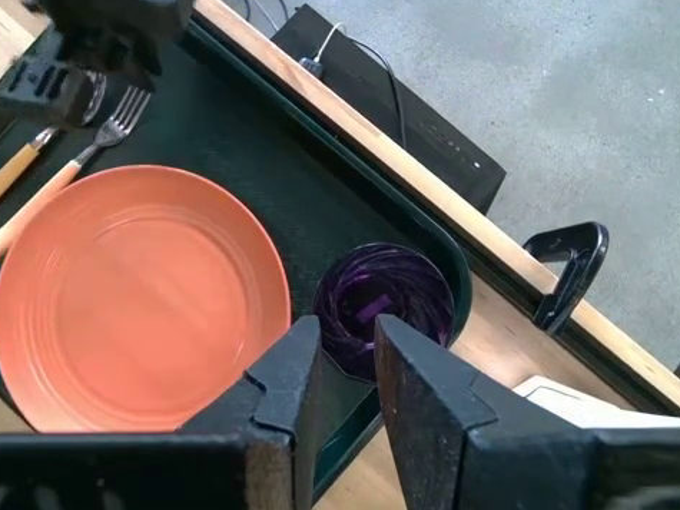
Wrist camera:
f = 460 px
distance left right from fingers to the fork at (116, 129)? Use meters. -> Maybe 0.187 meters to the left.
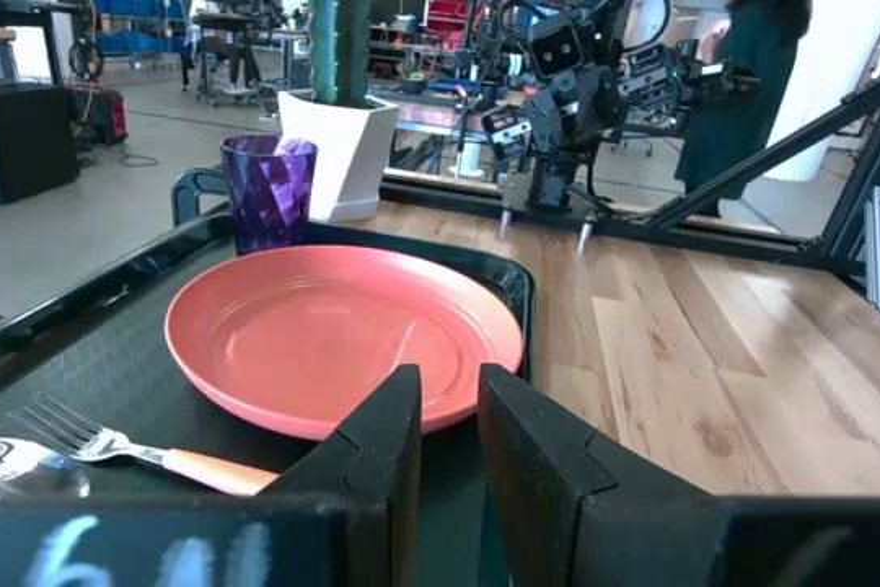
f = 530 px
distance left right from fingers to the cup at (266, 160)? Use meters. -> Maybe 0.134 meters to the left.
